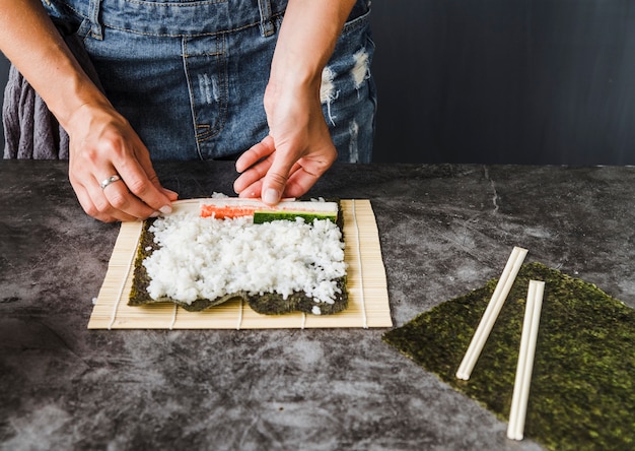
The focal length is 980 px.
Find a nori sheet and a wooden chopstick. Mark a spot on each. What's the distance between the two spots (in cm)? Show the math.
Nori sheet: at (254, 301), depth: about 86.8 cm
Wooden chopstick: at (525, 360), depth: about 80.6 cm
Gap in the image plane: about 23.1 cm
Depth gap = 86.8 - 80.6 = 6.2 cm
Straight-line distance = sqrt(gap in the image plane^2 + depth gap^2) = sqrt(23.1^2 + 6.2^2) = 23.9 cm
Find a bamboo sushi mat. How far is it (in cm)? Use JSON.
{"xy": [240, 312], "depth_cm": 86.7}
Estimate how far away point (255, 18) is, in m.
1.123
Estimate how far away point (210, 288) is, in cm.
87.4
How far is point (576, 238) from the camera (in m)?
0.990
